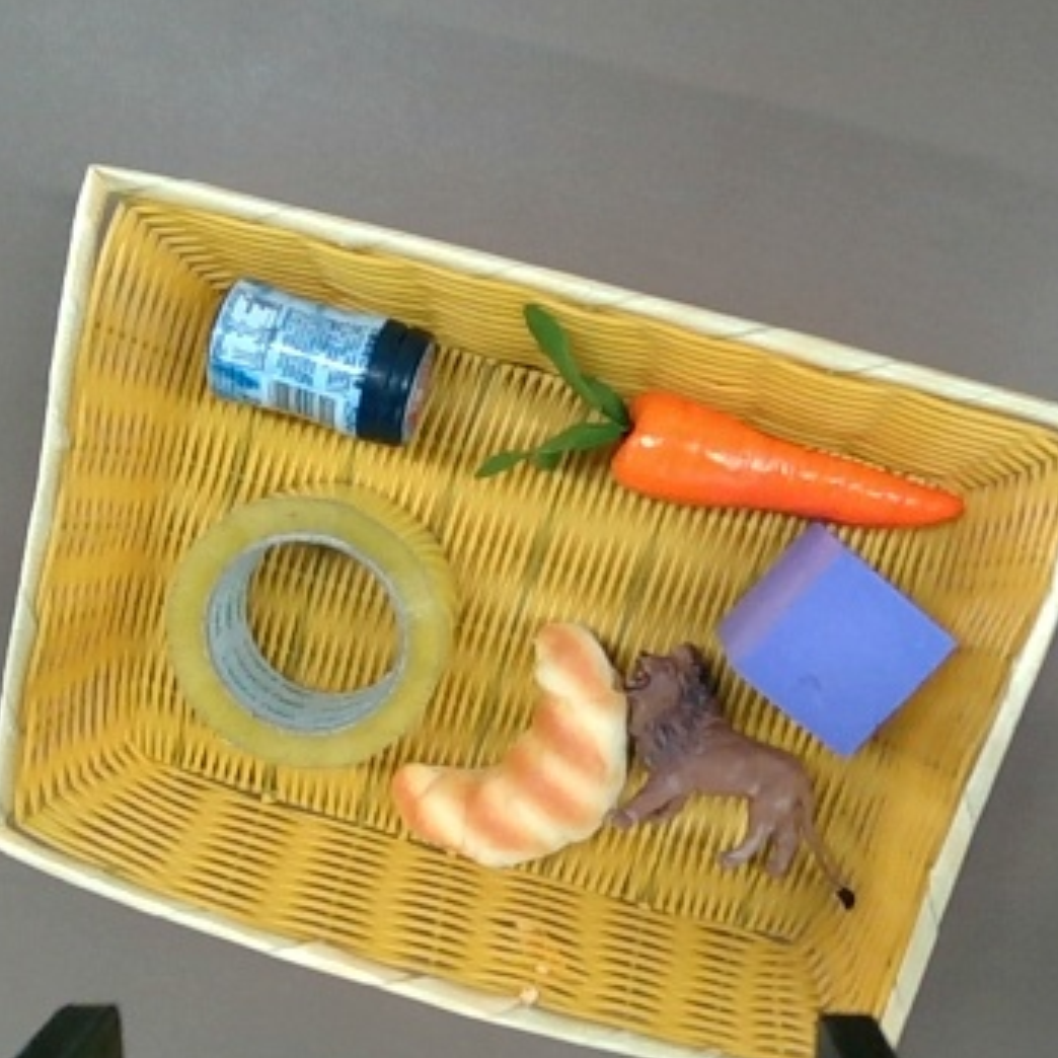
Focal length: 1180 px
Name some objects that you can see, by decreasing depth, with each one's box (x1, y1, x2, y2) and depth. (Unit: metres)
- toy croissant: [389, 623, 629, 870]; 0.485 m
- brown lion figurine: [611, 645, 854, 909]; 0.484 m
- yellow tape roll: [167, 486, 456, 766]; 0.473 m
- orange toy carrot: [477, 304, 964, 526]; 0.454 m
- blue cylindrical container: [207, 280, 435, 444]; 0.442 m
- purple block: [717, 526, 955, 757]; 0.439 m

